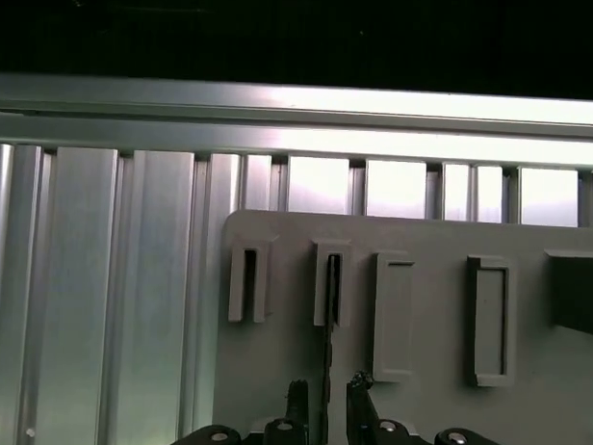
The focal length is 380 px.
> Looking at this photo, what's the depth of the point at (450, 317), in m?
It's about 0.18 meters away.
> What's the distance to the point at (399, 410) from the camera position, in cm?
It's about 18 centimeters away.
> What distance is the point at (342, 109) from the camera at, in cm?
It's 19 centimeters away.
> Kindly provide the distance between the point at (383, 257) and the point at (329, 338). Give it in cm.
Around 4 centimeters.
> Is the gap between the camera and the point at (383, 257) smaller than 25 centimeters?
yes
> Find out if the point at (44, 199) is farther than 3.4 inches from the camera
yes
